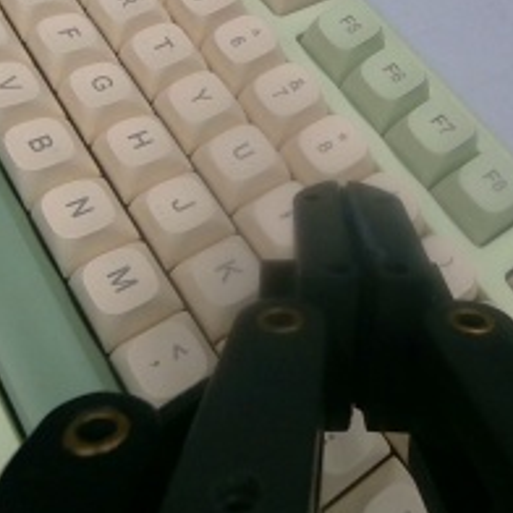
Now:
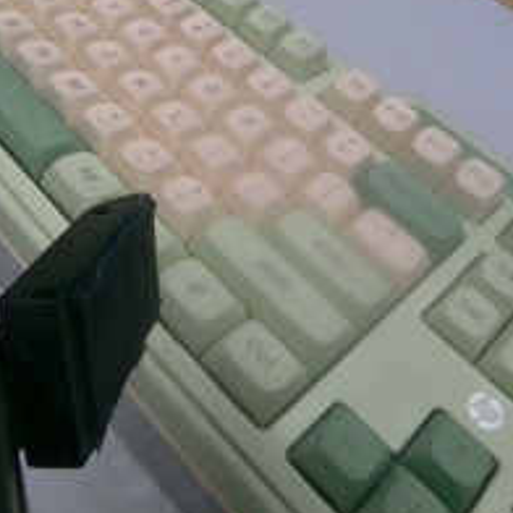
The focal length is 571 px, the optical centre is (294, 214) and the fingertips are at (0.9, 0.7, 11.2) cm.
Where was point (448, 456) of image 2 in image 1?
out of view
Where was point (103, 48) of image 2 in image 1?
[176, 192]
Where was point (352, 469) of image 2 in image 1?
out of view
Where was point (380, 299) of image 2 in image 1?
out of view
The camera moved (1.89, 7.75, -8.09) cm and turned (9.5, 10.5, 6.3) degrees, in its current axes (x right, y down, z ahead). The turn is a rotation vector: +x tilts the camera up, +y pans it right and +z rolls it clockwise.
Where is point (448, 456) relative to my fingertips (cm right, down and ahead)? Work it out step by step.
In image 1: out of view, so can't triangulate
Depth ≈ 13.2 cm
Right of the camera = (x - centre x) × depth / focal length = (448 - 294) × 13.2 / 571 = 3.6 cm
Down from the camera = (y - centre y) × depth / focal length = (456 - 214) × 13.2 / 571 = 5.6 cm
Offset = (right, down, depth) - fingertips = (3.6, 5.6, 13.2) - (0.9, 0.7, 11.2) = (2.7, 4.9, 2.0) cm
Between the fingers? no
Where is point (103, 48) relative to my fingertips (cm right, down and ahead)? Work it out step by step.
In image 1: (176, 192)
Lens distortion: small
Without the rotation = (176, 192) rotated by (-9.5, -10.5, -6.3) degrees = (63, 309)
Disparity in y = 309 - 48 = 261 px
Pixels from centre = 309 - 214 = 95 px
Depth = (focal length × move down - pixels from centre × move ahead) / disparity = (571 × 7.75 - 95 × (-8.09)) / 261 = (4425.25 - (-768.55)) / 261 = 5193.8 / 261 = 19.9 cm
Right of the camera = (x - centre x) × depth / focal length = (103 - 294) × 19.9 / 571 = -6.7 cm
Down from the camera = (y - centre y) × depth / focal length = (48 - 214) × 19.9 / 571 = -5.8 cm
Offset = (right, down, depth) - fingertips = (-6.7, -5.8, 19.9) - (0.9, 0.7, 11.2) = (-7.6, -6.5, 8.7) cm
Between the fingers? no
